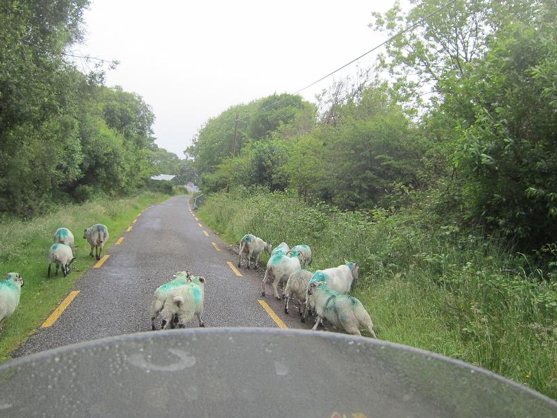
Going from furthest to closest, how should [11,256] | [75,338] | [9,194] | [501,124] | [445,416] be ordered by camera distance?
[9,194] > [11,256] > [501,124] > [75,338] > [445,416]

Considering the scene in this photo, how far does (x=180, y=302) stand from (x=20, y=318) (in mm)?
2672

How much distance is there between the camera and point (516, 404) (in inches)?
62.2

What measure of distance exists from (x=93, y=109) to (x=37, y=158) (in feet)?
43.6

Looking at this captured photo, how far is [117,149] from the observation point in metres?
30.4

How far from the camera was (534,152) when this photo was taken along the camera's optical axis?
643 centimetres

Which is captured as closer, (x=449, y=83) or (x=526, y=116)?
(x=526, y=116)

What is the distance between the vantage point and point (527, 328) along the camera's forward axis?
14.6ft

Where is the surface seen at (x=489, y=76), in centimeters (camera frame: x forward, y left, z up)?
(787, -419, 264)

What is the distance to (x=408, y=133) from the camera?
15.2m

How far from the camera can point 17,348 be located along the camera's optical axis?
4662mm

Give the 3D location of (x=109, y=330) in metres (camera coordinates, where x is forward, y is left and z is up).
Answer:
(5.40, 2.48, -1.78)

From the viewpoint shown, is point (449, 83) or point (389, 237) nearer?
point (389, 237)

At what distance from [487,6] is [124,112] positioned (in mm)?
39272

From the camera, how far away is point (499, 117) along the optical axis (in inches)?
280

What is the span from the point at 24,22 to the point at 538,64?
1057cm

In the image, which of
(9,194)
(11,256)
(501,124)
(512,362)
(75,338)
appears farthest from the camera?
(9,194)

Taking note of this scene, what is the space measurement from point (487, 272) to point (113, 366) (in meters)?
5.77

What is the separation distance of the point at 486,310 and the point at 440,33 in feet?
53.1

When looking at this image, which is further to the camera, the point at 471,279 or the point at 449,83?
the point at 449,83

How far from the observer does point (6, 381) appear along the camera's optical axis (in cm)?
133

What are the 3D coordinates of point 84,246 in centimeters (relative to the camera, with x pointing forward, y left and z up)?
(1154, 608, -118)

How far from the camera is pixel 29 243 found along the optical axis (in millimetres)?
10134
